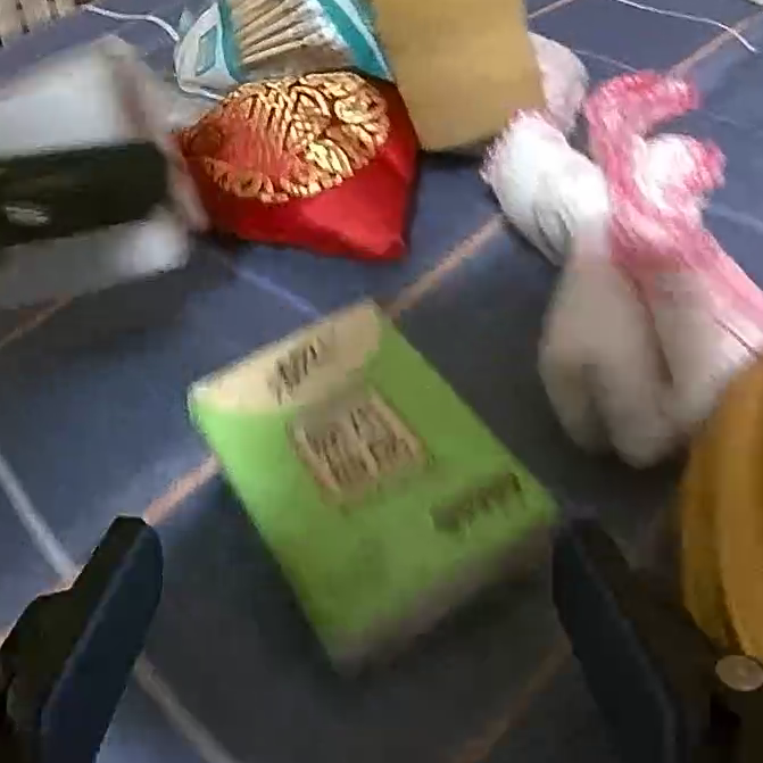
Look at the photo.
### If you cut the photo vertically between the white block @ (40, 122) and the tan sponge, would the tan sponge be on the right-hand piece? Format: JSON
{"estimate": "yes"}

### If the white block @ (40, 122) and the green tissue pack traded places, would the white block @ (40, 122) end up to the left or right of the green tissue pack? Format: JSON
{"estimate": "right"}

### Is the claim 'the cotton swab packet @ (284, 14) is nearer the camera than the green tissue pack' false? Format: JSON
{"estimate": "yes"}

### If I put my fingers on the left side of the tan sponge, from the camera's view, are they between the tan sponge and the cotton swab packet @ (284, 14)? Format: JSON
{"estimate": "yes"}

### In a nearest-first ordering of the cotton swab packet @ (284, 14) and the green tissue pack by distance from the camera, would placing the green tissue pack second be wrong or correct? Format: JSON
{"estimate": "wrong"}

